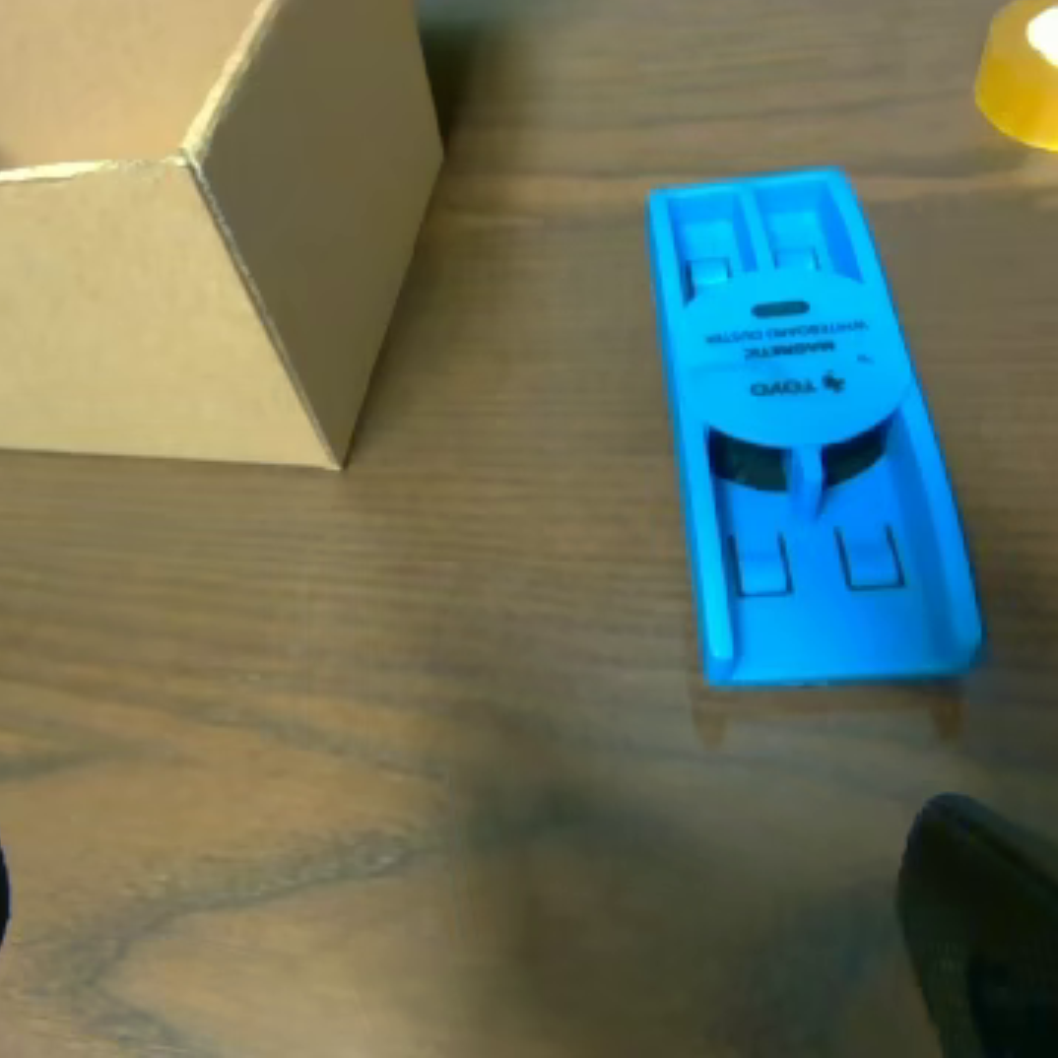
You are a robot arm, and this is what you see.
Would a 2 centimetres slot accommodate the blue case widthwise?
no

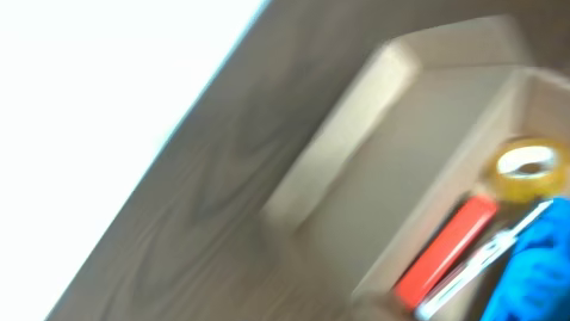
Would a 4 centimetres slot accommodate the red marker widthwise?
yes

